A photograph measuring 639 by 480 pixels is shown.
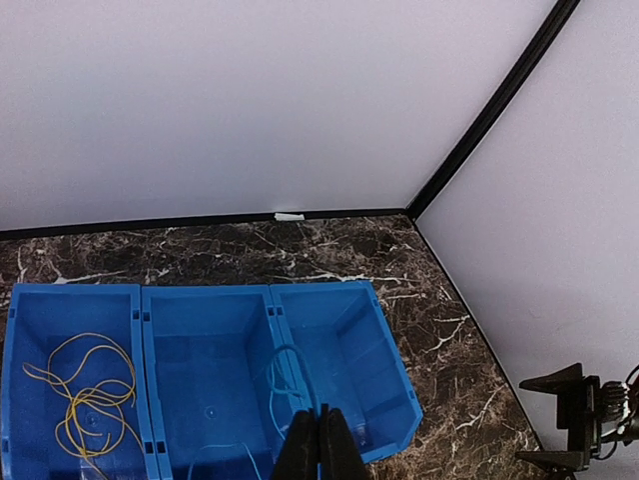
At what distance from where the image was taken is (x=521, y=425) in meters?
0.54

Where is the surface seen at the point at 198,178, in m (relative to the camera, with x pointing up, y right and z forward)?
(0.103, -0.185, 0.536)

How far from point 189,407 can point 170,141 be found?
1.201ft

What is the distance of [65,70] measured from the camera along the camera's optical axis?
0.30 metres

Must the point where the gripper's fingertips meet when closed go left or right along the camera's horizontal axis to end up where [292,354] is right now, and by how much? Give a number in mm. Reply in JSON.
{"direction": "left", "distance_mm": 23}

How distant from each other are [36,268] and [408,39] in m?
0.67

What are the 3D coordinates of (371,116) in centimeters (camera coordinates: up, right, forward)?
(22.3, 10.9, 58.0)

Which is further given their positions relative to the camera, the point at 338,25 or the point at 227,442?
the point at 338,25

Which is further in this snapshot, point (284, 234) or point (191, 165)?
point (284, 234)

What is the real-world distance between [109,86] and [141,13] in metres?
0.10

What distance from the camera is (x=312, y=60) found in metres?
0.44

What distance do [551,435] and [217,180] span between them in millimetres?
890

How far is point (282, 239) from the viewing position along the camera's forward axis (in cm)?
62.5

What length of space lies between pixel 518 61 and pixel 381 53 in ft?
1.19

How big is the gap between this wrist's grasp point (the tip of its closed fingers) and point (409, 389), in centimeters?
34.4

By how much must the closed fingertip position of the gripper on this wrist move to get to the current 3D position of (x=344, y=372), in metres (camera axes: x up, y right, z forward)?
(-0.144, 0.049, 0.400)

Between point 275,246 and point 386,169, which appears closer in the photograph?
point 275,246

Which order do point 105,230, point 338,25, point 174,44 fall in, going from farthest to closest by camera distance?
1. point 105,230
2. point 338,25
3. point 174,44

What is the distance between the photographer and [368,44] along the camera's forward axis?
453mm

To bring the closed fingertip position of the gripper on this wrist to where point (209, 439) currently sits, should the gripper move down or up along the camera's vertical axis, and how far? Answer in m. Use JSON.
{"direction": "down", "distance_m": 0.189}

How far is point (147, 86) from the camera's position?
374 mm

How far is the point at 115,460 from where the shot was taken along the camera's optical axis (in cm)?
29.4

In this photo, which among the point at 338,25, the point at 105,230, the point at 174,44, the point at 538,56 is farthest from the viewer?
the point at 538,56

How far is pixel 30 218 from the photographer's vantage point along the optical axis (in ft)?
1.41

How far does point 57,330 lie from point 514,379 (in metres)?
0.88

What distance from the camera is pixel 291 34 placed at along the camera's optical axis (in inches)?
15.70

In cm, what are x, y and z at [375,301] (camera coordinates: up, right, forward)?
(-8.2, 8.9, 46.2)
